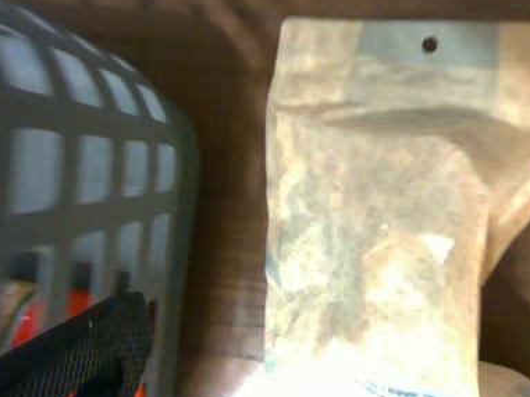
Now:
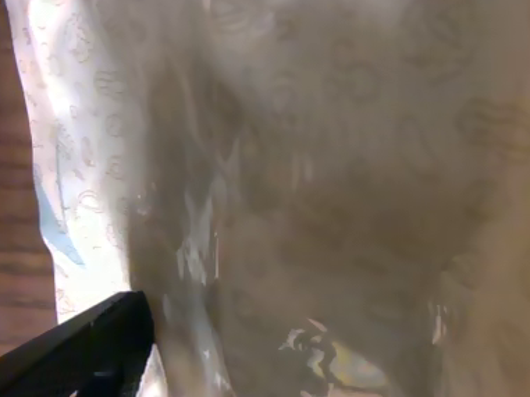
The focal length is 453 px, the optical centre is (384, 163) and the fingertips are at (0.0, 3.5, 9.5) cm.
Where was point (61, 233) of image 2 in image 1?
[275, 268]
